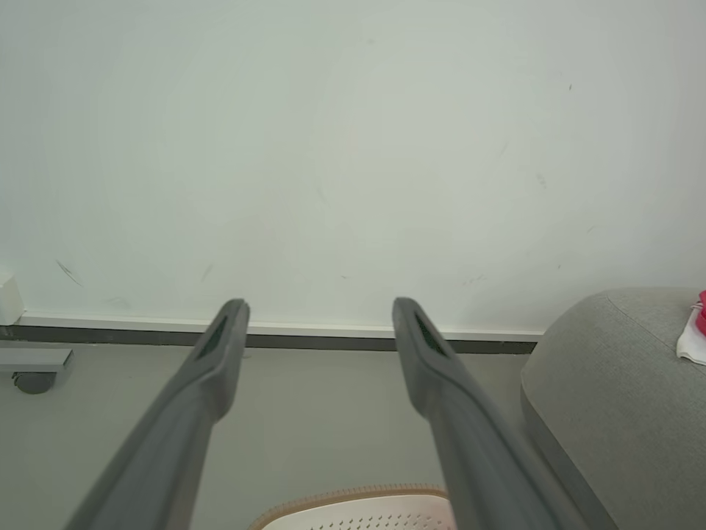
Q1. What is the direct line distance between the surface at [417, 326] and the surface at [18, 430]? (in millimeters)
A1. 750mm.

Q2. What's the camera's distance to the surface at [286, 233]? (in millimeters)
A2. 681mm.

Q3. How much distance separates the camera from the surface at [676, 157]? (in millimeters)
A3. 765mm.

Q4. Find how much deeper the surface at [16, 292] is than the surface at [18, 430] in this image. (in millimeters)
A4. 105mm.

